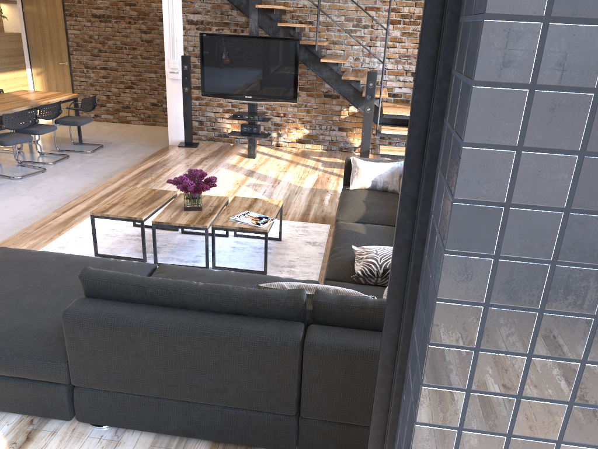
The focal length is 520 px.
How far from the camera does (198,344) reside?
6.61ft

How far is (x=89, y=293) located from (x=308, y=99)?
5547 mm

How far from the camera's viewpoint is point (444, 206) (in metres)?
0.50

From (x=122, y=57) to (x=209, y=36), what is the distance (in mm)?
3677

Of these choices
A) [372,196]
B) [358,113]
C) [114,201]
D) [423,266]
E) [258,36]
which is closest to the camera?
[423,266]

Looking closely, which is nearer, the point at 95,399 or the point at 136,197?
the point at 95,399

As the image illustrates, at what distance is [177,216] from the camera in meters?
3.72

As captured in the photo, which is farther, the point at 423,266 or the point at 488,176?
the point at 423,266

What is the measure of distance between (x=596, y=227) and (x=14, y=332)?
2.41 meters

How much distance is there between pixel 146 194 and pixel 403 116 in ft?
11.5

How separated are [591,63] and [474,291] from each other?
0.21 metres

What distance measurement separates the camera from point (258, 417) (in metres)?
2.10

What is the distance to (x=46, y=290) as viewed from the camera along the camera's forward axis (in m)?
2.61

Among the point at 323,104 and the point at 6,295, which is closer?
the point at 6,295

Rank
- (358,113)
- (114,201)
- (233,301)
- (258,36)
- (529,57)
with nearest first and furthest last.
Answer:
(529,57), (233,301), (114,201), (258,36), (358,113)

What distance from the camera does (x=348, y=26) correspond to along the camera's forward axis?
589cm

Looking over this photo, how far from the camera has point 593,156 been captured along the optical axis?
429mm

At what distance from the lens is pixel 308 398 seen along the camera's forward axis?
2031 mm

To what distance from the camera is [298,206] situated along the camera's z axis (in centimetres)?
512

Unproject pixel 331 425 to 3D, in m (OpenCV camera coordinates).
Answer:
(0.13, 0.77, 2.07)

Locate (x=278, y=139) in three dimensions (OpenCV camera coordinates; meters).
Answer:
(-0.30, -1.34, 7.47)

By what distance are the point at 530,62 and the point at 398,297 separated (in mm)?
357

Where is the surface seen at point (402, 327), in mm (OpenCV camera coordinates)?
(132, 121, 660)
